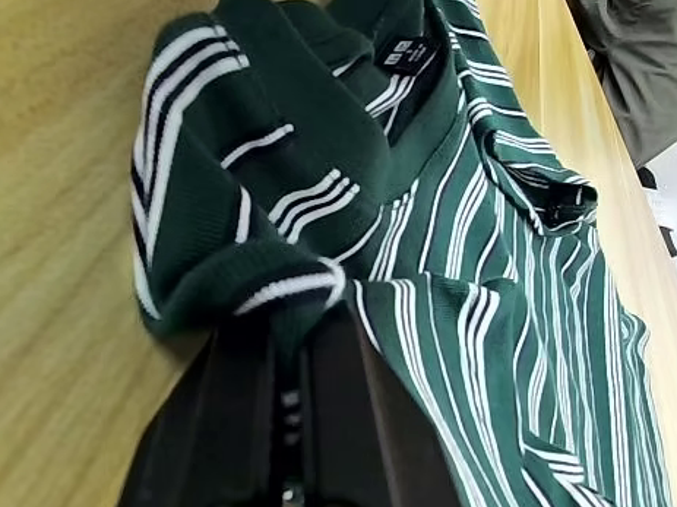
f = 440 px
**Question:** Find the distance between point (x=589, y=326) and the camera. In cm, please. No need to be exact.
**Answer:** 30

**Question:** For this image, determine the depth of point (x=304, y=119). In cm, please. No need to be exact.
**Answer:** 11

**Question:** Quick sanity check: point (x=84, y=59) more than 5 cm out from the camera?
**Answer:** yes

**Question:** How far back from the lens is point (x=145, y=193) in cm? No need to be exact.
**Answer:** 8

**Question:** What's the depth of point (x=237, y=62) in this frame in cm? No need to be exact.
**Answer:** 10

**Question:** For this image, determine the depth of point (x=125, y=127). In cm, please. No need to be exact.
**Answer:** 9

**Question:** does point (x=190, y=151) sit further than 6 cm away from the lens
**Answer:** yes

